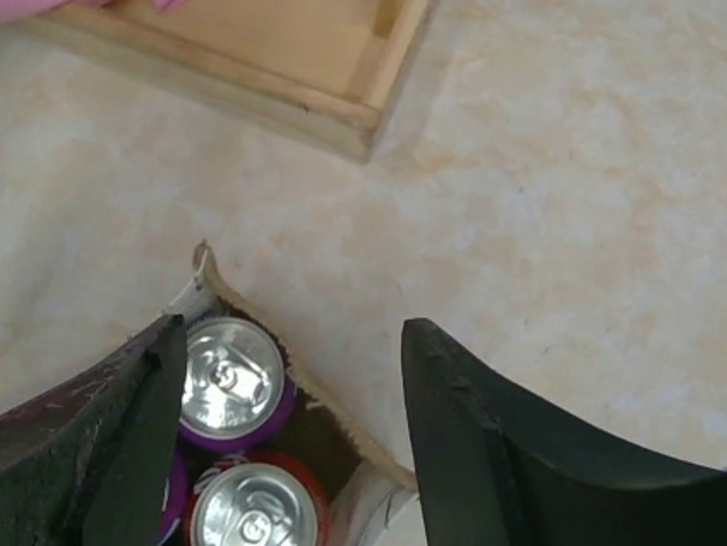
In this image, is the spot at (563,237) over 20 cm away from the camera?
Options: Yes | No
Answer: Yes
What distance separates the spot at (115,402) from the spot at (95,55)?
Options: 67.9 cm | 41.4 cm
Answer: 41.4 cm
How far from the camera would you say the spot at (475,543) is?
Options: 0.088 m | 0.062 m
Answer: 0.088 m
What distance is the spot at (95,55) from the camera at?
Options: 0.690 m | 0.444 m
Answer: 0.444 m
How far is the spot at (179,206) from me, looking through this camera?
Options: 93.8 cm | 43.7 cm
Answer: 43.7 cm
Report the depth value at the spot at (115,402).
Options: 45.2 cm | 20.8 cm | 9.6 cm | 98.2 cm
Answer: 9.6 cm
